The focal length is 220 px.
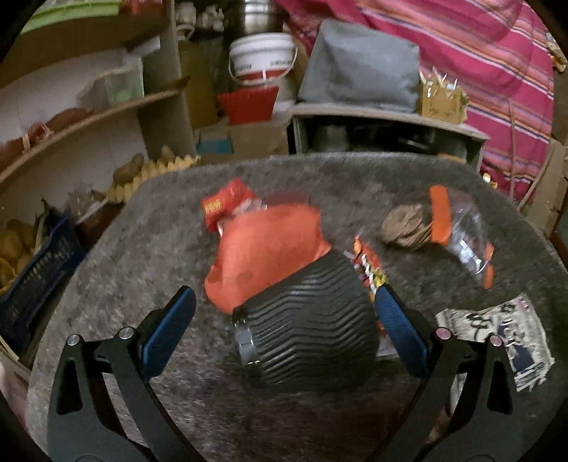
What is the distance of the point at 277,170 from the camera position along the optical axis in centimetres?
35.5

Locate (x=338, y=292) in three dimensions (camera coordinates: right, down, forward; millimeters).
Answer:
(29, 35, 110)

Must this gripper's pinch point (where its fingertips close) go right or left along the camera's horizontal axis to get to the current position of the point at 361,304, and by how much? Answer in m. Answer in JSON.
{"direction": "right", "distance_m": 0.041}

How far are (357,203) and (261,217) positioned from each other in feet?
0.522

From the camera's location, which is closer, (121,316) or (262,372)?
(262,372)

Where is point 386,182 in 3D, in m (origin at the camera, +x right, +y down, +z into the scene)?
(0.159, -0.069, 0.309)

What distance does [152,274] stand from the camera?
203 mm

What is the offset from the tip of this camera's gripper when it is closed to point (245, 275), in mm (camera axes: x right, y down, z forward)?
(-26, -2, 15)

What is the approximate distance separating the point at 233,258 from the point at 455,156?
2.999 ft

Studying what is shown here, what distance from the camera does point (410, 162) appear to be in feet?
1.186

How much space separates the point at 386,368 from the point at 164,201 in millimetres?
364

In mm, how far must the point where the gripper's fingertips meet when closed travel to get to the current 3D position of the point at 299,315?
29

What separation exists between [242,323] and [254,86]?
0.928m

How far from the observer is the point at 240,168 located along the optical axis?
1.223 feet

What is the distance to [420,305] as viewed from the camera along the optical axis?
5.81 inches

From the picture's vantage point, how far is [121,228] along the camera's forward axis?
0.281m

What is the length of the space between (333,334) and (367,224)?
0.164m

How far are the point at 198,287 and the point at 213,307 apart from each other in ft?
0.093

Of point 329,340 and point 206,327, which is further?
point 206,327

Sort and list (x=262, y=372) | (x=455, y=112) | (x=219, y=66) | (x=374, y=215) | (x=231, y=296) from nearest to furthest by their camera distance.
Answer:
(x=262, y=372)
(x=231, y=296)
(x=374, y=215)
(x=455, y=112)
(x=219, y=66)

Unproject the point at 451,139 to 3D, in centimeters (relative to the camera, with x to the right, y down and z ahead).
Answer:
(65.9, -34.6, 62.8)

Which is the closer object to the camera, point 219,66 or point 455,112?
point 455,112

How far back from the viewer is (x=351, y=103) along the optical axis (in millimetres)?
720

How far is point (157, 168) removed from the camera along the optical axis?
0.671 m

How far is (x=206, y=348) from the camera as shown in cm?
14.1

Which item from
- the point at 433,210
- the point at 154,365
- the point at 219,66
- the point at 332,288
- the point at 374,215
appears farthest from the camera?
the point at 219,66

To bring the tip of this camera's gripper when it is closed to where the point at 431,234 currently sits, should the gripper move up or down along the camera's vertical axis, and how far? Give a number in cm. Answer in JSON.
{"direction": "up", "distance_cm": 2.9}
